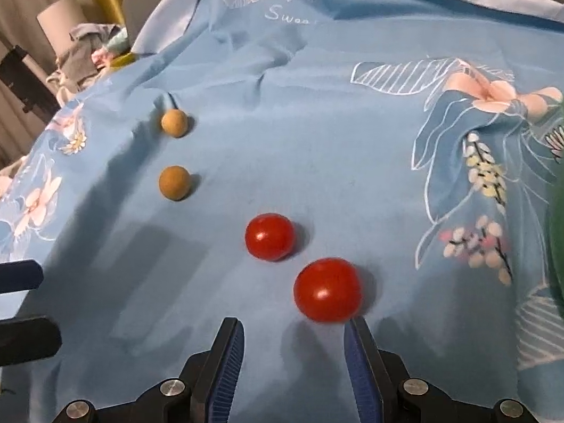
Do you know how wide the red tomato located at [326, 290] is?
Something like 3.1 cm.
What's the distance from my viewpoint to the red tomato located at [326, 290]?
The camera is 14.1 cm from the red tomato located at [326, 290].
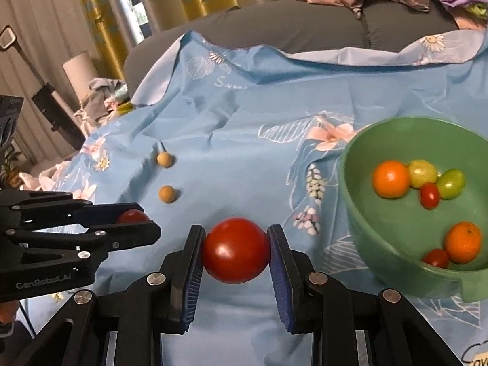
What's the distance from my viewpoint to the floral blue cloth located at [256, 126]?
The camera is 39.6 cm from the floral blue cloth located at [256, 126].
